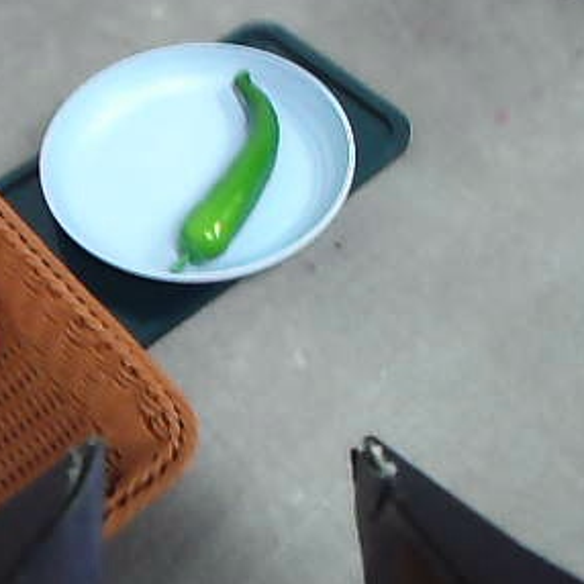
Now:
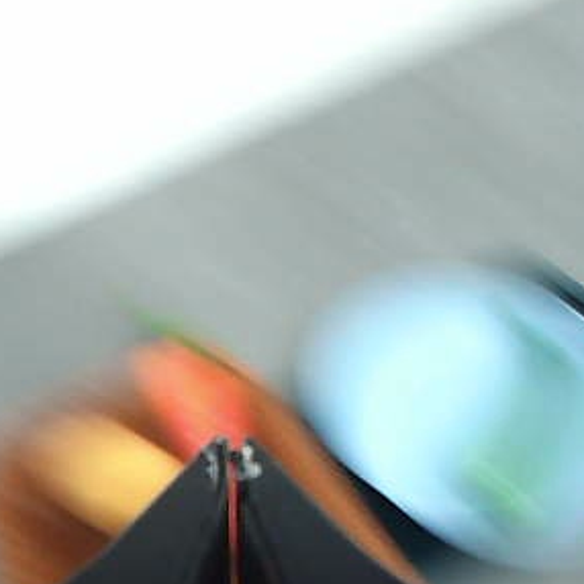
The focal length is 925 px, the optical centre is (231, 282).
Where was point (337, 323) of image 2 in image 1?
[63, 96]
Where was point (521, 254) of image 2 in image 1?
[248, 8]
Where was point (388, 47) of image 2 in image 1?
out of view
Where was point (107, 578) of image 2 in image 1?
on the gripper
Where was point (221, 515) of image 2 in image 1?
on the gripper
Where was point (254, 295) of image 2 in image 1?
out of view
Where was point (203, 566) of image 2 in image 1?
on the gripper
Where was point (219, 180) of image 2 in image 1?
out of view
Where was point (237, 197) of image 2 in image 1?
out of view
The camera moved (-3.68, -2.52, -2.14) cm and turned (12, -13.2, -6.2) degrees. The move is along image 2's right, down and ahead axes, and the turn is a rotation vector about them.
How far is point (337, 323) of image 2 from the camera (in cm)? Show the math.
Match in image 1: (63, 96)
Lens distortion: small
Without the rotation = (63, 96) rotated by (-12, 13.2, 6.2) degrees = (289, 289)
Disparity in x = 289 - 337 = -48 px
Pixels from centre = 289 - 231 = 58 px
Depth = (focal length * move right - pixels from centre * move ahead) / disparity = (925 * (-3.68) - 58 * (-2.14)) / (-48) = (-3404 - (-124.12)) / (-48) = -3279.88 / (-48) = 68.3 cm
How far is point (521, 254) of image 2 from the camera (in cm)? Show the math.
Match in image 1: (248, 8)
Lens distortion: small
Without the rotation = (248, 8) rotated by (-12, 13.2, 6.2) degrees = (481, 219)
Disparity in x = 481 - 521 = -40 px
Pixels from centre = 481 - 231 = 250 px
Depth = (focal length * move right - pixels from centre * move ahead) / disparity = (925 * (-3.68) - 250 * (-2.14)) / (-40) = (-3404 - (-535)) / (-40) = -2869 / (-40) = 71.7 cm
